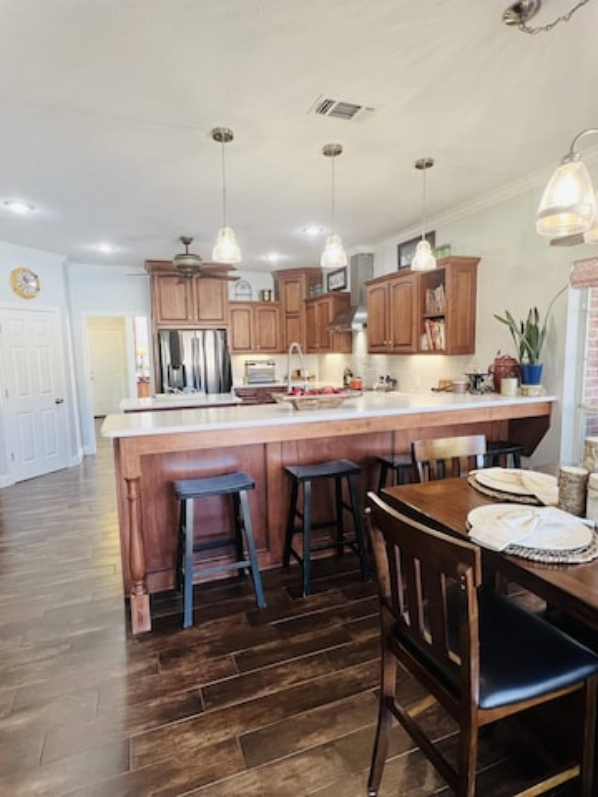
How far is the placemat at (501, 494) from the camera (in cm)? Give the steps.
Endpoints: (465, 477), (541, 506)
Physical size ≈ 31.5 cm
Size in the image = √((541 − 465)² + (506 − 477)²) = 81 px
Focal length ≈ 440 px
Distance from the camera = focal length × physical size / size in the image = 440 × 31.5 / 81 = 171.1 cm
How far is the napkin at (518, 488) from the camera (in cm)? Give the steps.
Endpoints: (468, 479), (558, 490)
Physical size ≈ 37.6 cm
Size in the image = √((558 − 468)² + (490 − 479)²) = 91 px
Distance from the camera = focal length × physical size / size in the image = 440 × 37.6 / 91 = 181.8 cm
